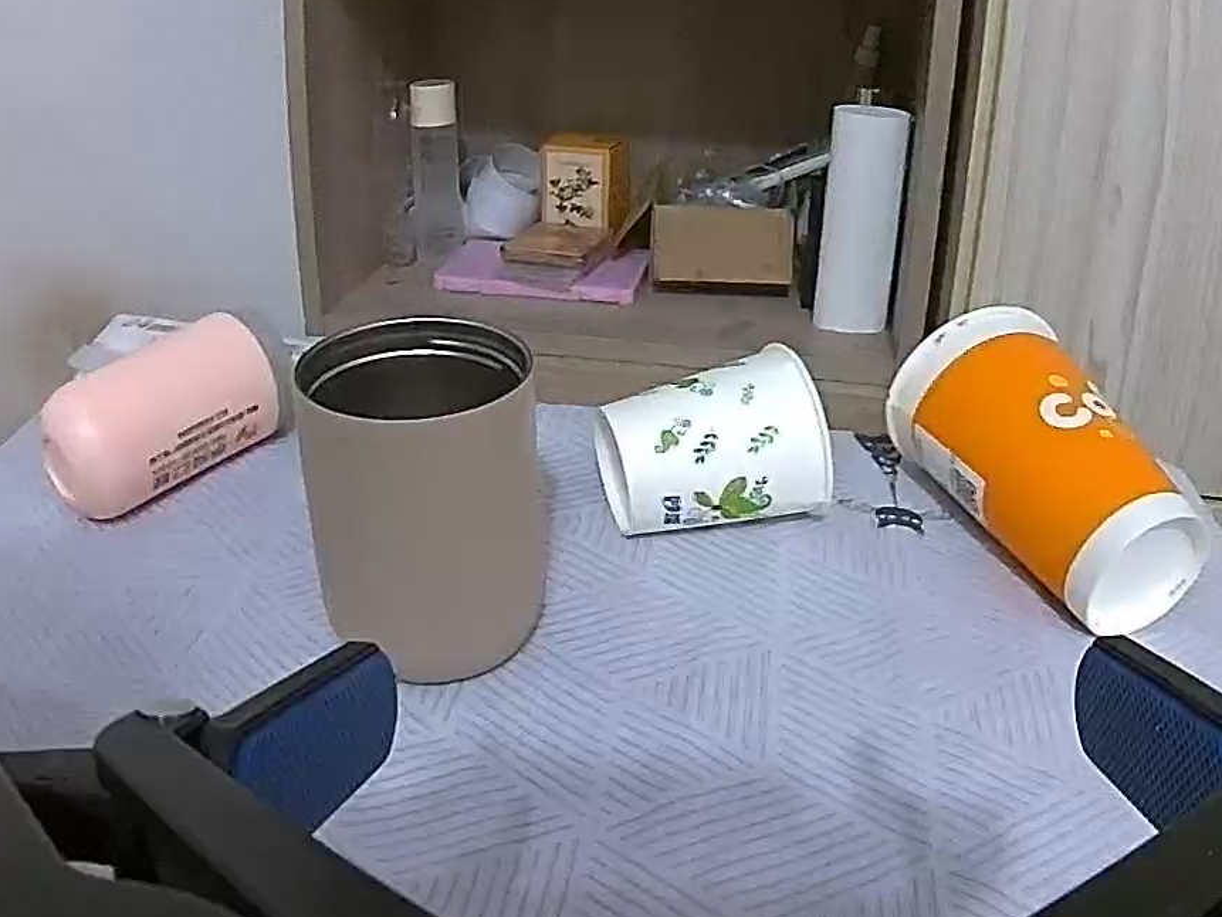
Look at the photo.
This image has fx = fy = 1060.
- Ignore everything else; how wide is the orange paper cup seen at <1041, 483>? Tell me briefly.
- 2.8 in, roughly.
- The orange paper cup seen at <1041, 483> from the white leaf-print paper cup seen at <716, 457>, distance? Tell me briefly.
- Close to 4.9 in.
